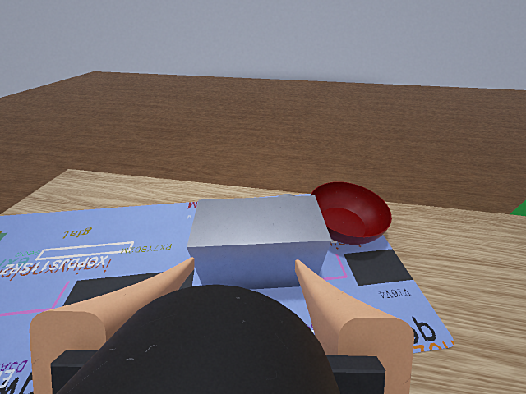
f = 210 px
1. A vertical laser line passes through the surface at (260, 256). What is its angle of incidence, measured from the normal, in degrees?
Approx. 90°
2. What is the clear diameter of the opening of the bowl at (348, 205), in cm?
Approx. 12.3 cm
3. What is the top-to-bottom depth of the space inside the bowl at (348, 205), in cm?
Approx. 4.2 cm
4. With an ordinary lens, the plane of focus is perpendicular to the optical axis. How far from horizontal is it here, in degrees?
Approx. 48°
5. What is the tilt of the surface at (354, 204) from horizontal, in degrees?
Approx. 45°
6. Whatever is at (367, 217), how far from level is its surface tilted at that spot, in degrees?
Approx. 41°
